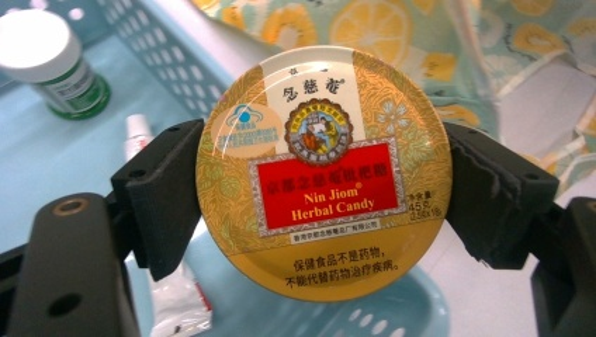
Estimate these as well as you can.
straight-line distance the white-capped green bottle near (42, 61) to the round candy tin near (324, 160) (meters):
0.172
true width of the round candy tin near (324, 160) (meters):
0.065
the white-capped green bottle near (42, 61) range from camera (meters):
0.159
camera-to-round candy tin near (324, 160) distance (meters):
0.077
